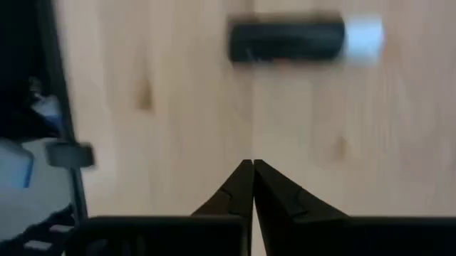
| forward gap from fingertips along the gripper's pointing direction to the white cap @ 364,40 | 83 mm. |
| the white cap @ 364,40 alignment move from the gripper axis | Right by 88 mm and up by 58 mm. |
